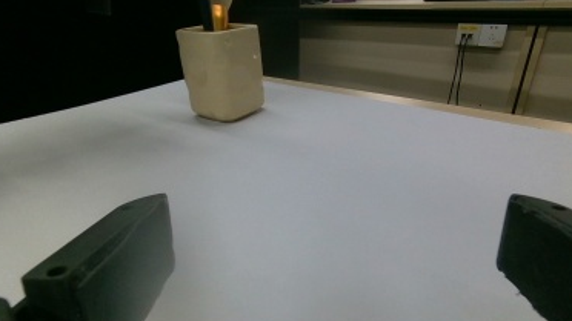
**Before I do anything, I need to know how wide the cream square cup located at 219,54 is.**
I'd put it at 9.6 cm.

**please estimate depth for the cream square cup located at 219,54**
Roughly 38.3 cm from the viewpoint.

